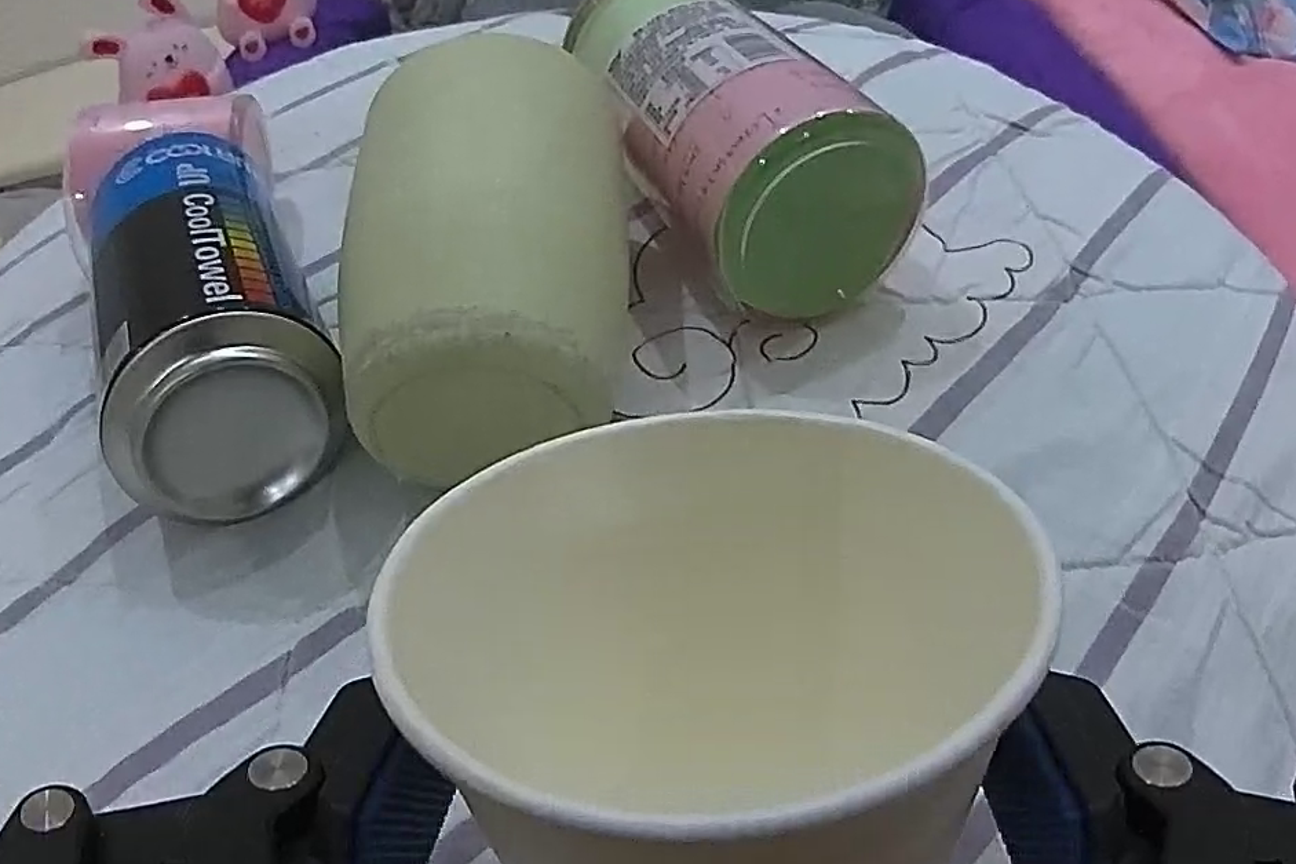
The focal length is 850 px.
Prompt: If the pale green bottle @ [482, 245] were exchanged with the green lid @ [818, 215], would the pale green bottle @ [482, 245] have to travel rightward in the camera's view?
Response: Yes.

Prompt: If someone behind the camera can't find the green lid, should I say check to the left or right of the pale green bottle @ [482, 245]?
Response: Right.

